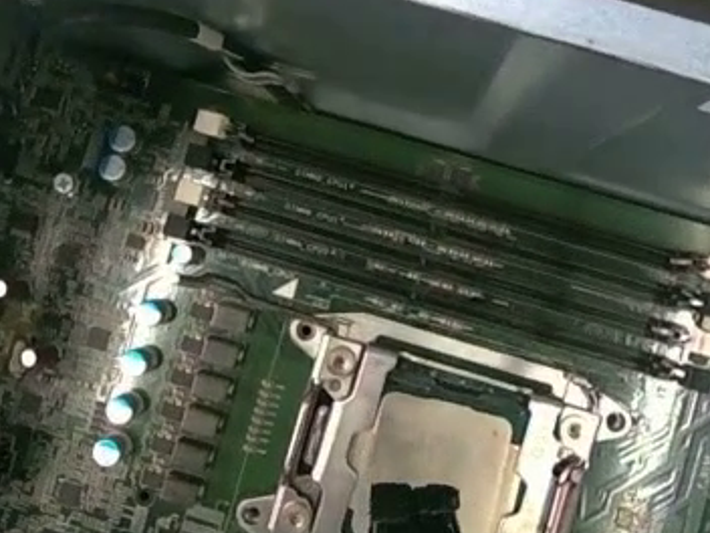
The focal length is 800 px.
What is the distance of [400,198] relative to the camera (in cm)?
23.6

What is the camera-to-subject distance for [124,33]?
0.20 metres

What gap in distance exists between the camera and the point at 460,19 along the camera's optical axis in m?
0.09

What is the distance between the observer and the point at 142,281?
0.784 ft

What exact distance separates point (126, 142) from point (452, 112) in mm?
98

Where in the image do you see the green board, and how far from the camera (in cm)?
[41, 322], 24.0 cm

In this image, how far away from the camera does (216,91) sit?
0.24 m

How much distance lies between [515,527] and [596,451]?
32 millimetres

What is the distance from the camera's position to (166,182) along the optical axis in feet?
0.78

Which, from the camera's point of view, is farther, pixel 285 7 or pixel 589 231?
pixel 589 231

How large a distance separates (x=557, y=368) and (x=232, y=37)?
0.427 ft

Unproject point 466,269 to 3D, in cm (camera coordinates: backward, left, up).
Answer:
(-23.5, -3.3, -0.1)

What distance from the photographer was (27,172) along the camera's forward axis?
240 mm

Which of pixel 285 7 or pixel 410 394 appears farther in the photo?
pixel 410 394

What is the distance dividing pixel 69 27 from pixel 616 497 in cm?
19.9

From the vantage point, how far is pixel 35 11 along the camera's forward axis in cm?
19.3

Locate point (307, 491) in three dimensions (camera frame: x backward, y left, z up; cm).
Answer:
(-23.6, 1.4, -6.5)
